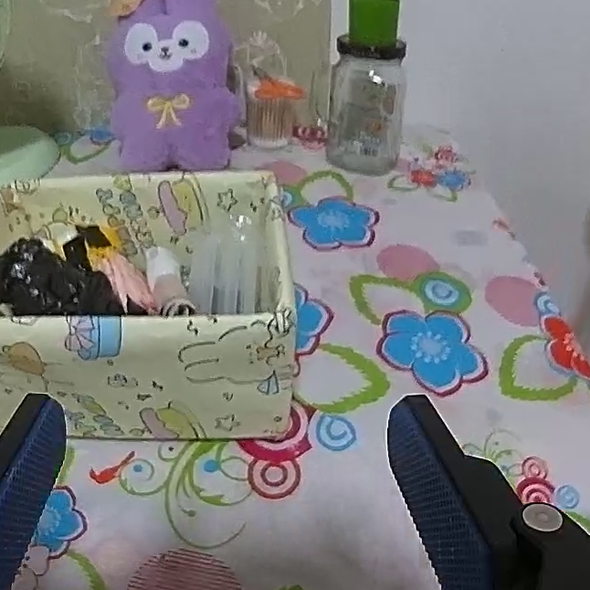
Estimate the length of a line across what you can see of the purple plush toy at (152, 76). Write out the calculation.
True span ≈ 12.9 cm
Edges: (111, 80), (229, 71)
Span in pixels = √((229 - 111)² + (80 - 71)²) = 118 px
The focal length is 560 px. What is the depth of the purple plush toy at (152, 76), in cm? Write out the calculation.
Depth = focal length × true span / span in pixels = 560 × 12.9 / 118 = 61.2 cm
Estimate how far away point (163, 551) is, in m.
0.261
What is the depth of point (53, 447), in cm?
10.8
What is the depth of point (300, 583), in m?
0.244
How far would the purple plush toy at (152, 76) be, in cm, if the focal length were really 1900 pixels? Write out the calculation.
Depth = focal length × true span / span in pixels = 1900 × 12.9 / 118 = 207.7 cm
